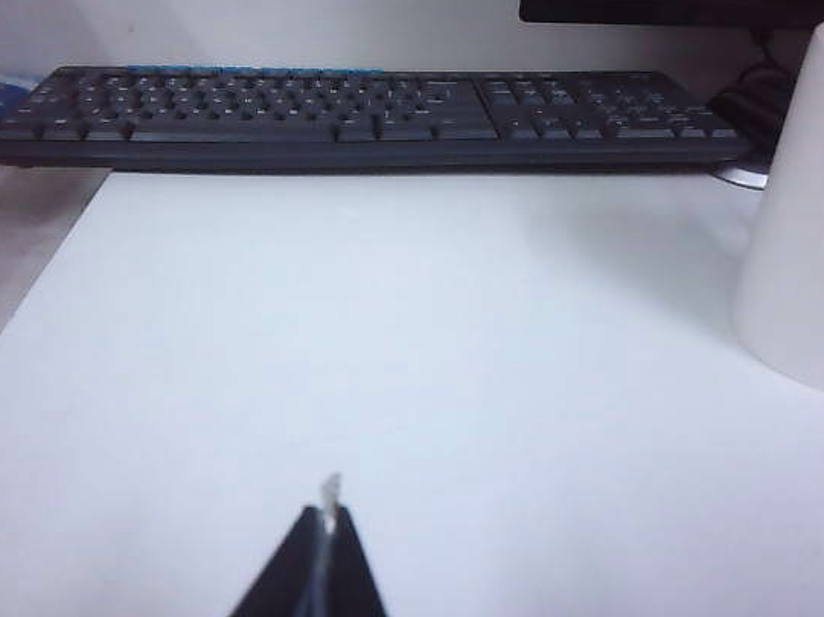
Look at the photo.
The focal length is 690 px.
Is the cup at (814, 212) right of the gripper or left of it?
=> Easy: right.
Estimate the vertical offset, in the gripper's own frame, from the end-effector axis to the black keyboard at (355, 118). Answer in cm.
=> Shift 5.2 centimeters down.
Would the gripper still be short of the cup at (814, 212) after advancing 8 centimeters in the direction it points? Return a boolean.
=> True
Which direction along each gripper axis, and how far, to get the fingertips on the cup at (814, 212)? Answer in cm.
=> The gripper should go 15.5 centimeters right, 2.7 centimeters down and 15.8 centimeters forward.
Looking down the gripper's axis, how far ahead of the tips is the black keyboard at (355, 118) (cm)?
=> The black keyboard at (355, 118) is 34.2 centimeters ahead.
